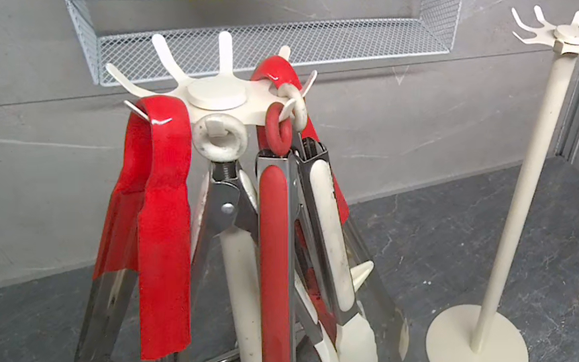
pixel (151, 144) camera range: 24 cm
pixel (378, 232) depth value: 75 cm
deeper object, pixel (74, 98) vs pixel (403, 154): pixel (403, 154)
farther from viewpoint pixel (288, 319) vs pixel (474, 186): pixel (474, 186)
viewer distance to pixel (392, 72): 75 cm
